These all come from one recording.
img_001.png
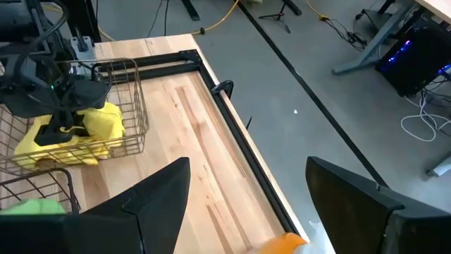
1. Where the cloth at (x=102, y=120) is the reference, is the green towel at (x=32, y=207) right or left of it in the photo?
left
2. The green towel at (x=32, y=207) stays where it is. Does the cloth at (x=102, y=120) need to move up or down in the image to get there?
down
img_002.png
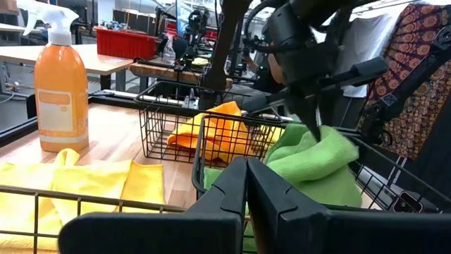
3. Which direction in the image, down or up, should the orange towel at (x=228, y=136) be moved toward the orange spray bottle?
up
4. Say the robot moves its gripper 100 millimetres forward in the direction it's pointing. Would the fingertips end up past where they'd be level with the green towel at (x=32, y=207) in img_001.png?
no
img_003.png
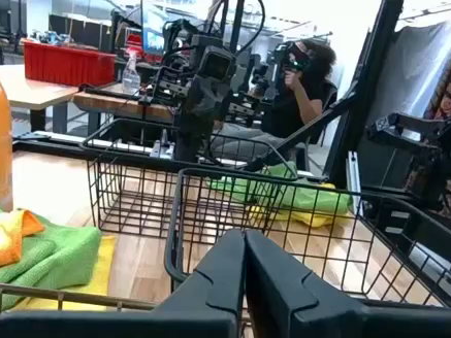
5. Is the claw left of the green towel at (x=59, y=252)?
no
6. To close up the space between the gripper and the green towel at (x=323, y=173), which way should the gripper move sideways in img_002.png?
right
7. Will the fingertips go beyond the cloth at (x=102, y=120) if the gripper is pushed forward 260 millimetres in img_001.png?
no
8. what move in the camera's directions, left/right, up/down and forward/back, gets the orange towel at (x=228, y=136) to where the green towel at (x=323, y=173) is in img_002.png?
right by 114 millimetres, then down by 37 millimetres, then back by 214 millimetres
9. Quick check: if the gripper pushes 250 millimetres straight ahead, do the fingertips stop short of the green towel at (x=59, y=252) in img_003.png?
no
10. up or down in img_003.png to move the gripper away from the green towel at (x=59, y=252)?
up
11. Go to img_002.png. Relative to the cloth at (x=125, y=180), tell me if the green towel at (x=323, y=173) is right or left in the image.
right
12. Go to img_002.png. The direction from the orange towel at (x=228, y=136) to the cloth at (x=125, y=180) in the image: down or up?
down
